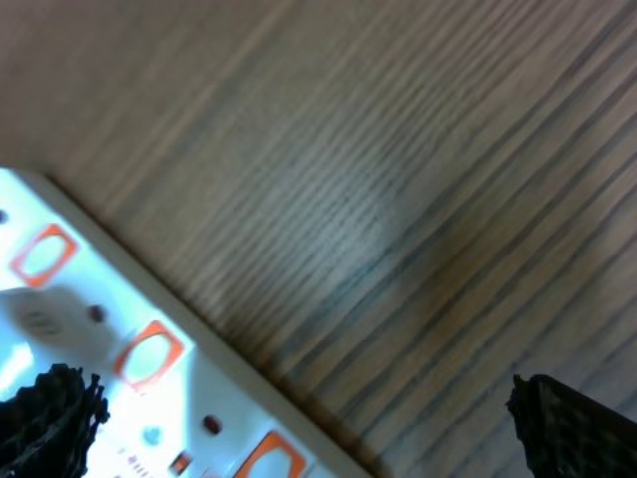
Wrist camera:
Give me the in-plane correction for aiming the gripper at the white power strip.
3.6 cm left / 4.3 cm down
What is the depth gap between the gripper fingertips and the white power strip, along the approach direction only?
~3.1 cm
